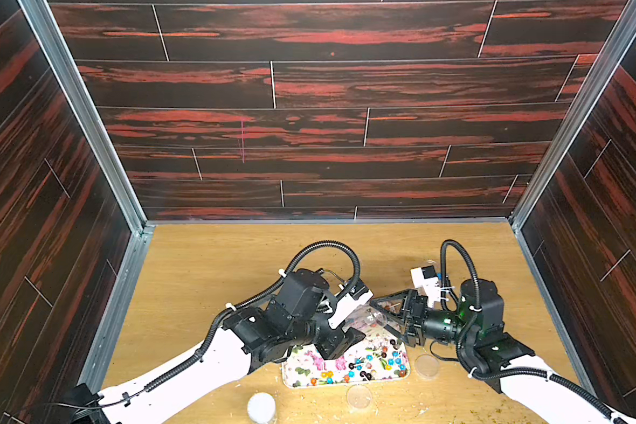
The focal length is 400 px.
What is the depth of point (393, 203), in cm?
119.2
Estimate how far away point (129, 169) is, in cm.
110.8
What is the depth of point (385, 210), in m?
1.21
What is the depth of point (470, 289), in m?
0.65
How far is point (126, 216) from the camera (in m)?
1.20
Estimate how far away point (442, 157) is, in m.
1.06
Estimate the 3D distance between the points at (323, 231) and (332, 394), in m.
0.50
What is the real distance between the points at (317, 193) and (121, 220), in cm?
59.6
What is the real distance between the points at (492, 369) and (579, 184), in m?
0.64
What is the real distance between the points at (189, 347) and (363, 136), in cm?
71.8
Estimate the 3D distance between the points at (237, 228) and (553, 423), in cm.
93.1
